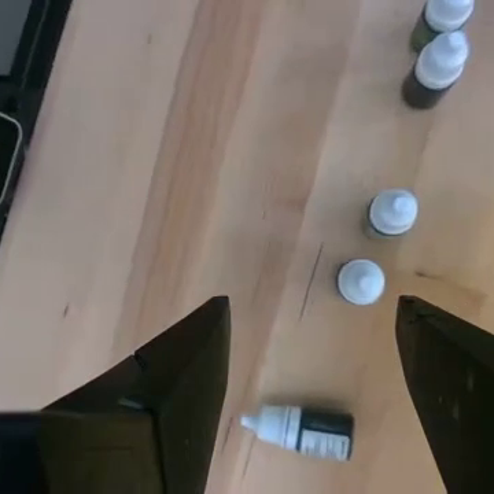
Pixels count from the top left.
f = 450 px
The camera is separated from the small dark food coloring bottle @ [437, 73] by 178 millimeters.
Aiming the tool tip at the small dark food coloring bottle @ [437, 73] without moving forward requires 52 millimeters right and 57 millimeters up.
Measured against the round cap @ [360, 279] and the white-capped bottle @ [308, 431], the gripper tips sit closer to the round cap.
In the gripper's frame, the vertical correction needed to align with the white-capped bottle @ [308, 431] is 84 millimeters down.
